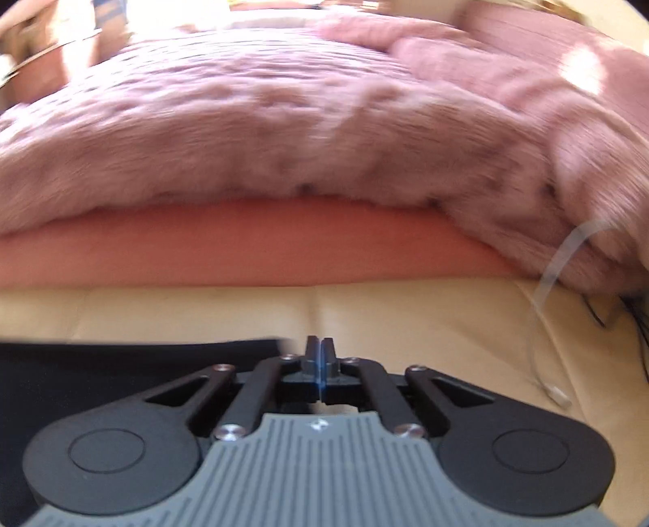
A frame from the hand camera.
Could you estimate how far the spot at x=317, y=113 is from the camera?
It's 9.4 inches away.
Please tell me the depth of the spot at x=308, y=266 as seen from the camera.
Around 9.4 inches.
what's the real distance the spot at x=317, y=113 to the spot at x=308, y=266
The distance is about 5.3 inches.
What is the distance between the spot at x=224, y=141 and the spot at x=504, y=156, measured point to point?
It comes to 9.9 inches.
camera to the spot at x=417, y=291 distance pls
The spot at x=417, y=291 sits about 9.0 inches away.
